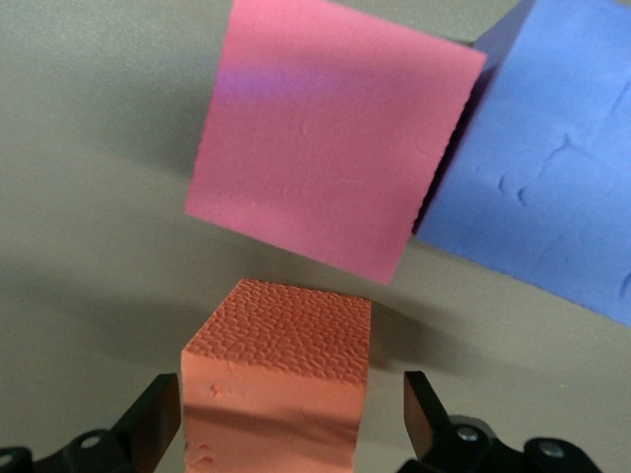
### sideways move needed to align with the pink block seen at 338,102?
15 mm right.

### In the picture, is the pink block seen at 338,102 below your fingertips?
No.

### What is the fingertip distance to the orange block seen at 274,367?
51 mm.

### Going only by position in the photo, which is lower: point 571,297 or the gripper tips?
The gripper tips.

